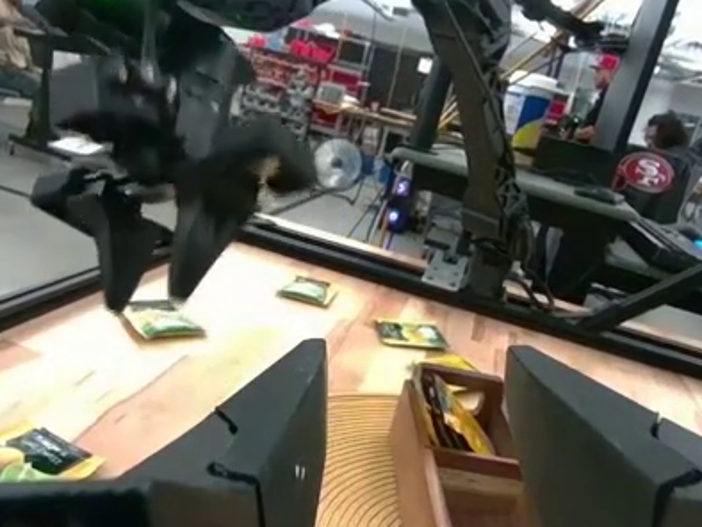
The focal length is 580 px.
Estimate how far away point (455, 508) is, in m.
0.355
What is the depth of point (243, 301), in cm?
59.0
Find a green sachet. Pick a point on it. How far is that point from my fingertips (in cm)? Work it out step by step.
Where the fingertips would meet: pixel (425, 367), depth: about 11.0 cm
Green sachet: pixel (155, 317), depth: about 51.7 cm
Forward = object depth - fingertip depth = 51.7 - 11.0 = 40.7 cm
Right of the fingertips: about -20.4 cm
Down from the fingertips: about 2.7 cm
Straight-line distance = sqrt(forward^2 + right^2 + down^2) = sqrt(40.7^2 + (-20.4)^2 + 2.7^2) = 45.6 cm
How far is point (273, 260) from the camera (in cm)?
70.6
